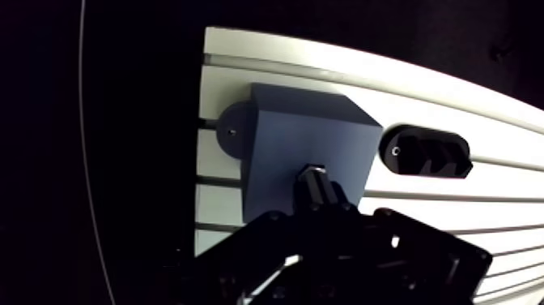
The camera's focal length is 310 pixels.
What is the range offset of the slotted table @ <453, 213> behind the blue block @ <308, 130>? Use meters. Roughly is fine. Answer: roughly 0.13 m
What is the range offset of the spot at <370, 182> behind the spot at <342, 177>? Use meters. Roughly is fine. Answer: roughly 0.09 m
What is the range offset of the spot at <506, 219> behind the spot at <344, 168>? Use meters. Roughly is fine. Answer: roughly 0.14 m
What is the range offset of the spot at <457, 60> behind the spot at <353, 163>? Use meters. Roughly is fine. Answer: roughly 0.05 m
